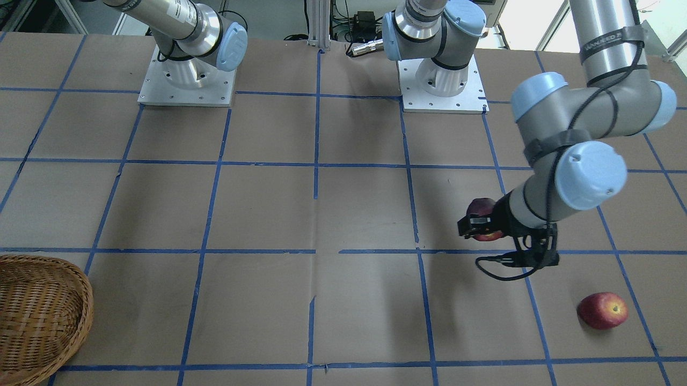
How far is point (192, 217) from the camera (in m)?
0.882
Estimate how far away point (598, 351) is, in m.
0.769
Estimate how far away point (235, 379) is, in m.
0.716
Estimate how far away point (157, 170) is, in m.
0.941
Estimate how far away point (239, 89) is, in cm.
109.2
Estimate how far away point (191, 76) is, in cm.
104.3
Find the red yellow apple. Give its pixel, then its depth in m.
(599, 310), 0.758 m
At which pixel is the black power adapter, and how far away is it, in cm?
(364, 21), 222.3 cm
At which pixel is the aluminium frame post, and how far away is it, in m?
(319, 10), 1.085 m
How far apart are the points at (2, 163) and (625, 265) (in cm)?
152.8
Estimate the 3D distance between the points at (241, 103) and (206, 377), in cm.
70.0
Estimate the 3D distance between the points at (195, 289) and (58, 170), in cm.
49.0
